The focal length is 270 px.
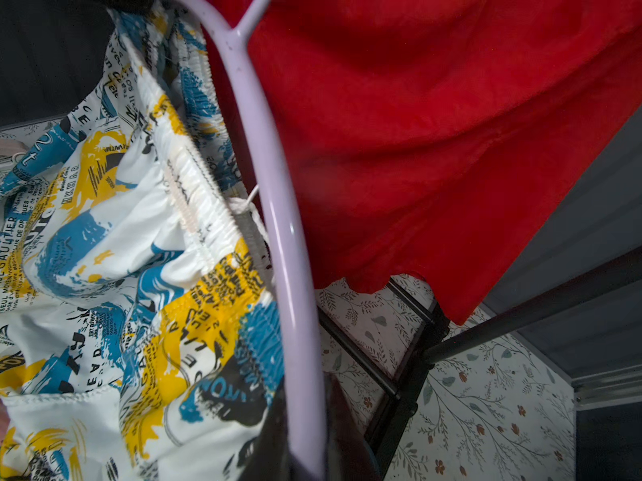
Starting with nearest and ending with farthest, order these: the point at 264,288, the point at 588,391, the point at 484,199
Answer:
the point at 264,288, the point at 484,199, the point at 588,391

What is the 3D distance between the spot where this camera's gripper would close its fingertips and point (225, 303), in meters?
0.044

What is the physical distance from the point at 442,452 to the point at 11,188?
0.614m

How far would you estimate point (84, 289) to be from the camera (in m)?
0.170

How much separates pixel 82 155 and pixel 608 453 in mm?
858

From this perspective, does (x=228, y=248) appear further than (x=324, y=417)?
Yes

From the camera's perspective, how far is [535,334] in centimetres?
61.0

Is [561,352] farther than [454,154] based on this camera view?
Yes

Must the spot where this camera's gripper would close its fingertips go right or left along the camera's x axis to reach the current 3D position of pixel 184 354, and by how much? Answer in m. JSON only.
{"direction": "left", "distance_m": 0.057}

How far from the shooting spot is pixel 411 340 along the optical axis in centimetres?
50.7

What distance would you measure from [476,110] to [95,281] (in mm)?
302

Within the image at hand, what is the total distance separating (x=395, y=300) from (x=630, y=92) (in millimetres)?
403

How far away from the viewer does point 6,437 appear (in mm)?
171

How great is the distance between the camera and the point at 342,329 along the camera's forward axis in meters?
0.475

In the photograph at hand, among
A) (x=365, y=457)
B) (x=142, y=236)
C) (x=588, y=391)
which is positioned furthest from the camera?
(x=588, y=391)

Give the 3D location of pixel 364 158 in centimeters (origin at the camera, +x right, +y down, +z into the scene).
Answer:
(3.8, -6.9, 24.3)

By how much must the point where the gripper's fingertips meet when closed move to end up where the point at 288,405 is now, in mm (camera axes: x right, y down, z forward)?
(-6, -12, -31)

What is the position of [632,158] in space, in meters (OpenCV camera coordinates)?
(0.443, -0.109, 0.396)

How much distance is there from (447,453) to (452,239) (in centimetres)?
30.4

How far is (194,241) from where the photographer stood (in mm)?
107

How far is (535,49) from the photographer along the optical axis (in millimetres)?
212

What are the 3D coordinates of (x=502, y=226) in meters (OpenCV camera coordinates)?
(0.228, -0.017, 0.347)

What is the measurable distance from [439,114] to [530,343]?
625 millimetres

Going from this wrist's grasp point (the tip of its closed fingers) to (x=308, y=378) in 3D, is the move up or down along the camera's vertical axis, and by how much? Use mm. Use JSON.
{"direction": "up", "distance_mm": 19}

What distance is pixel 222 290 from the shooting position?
0.101 meters

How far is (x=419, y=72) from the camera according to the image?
21.0 cm

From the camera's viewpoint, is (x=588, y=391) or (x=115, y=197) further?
(x=588, y=391)
